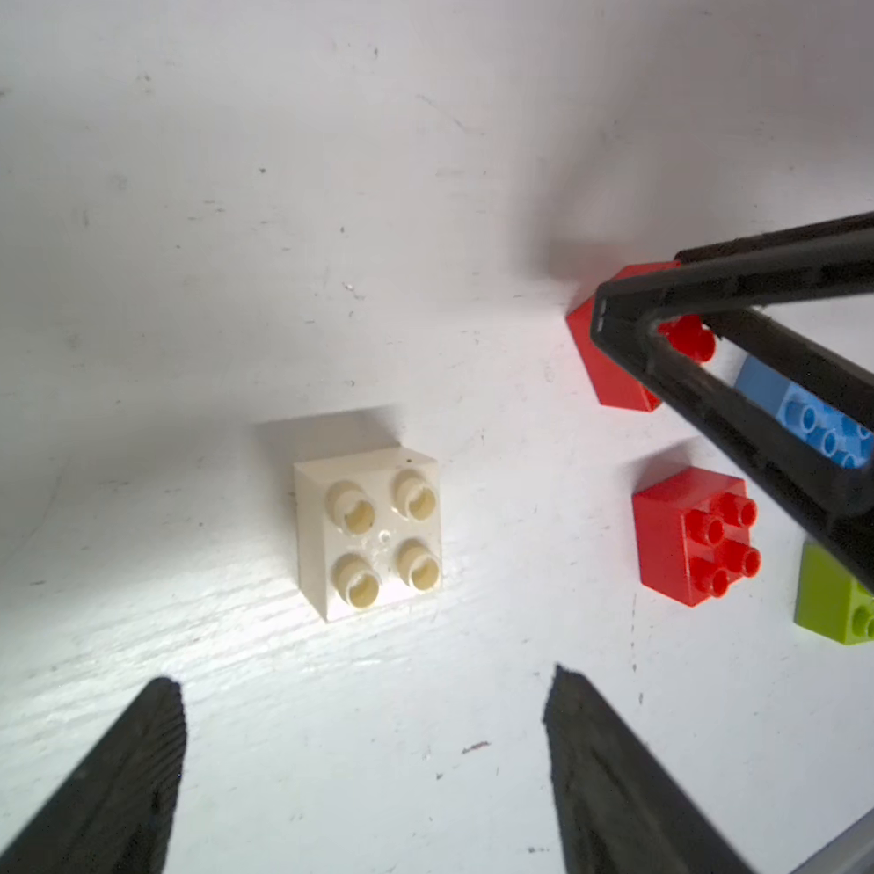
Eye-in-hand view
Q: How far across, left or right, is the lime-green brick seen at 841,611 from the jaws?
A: 18.4 centimetres right
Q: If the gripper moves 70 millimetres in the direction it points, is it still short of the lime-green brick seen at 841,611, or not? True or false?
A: true
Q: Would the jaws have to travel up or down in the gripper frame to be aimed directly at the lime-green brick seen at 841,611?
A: down
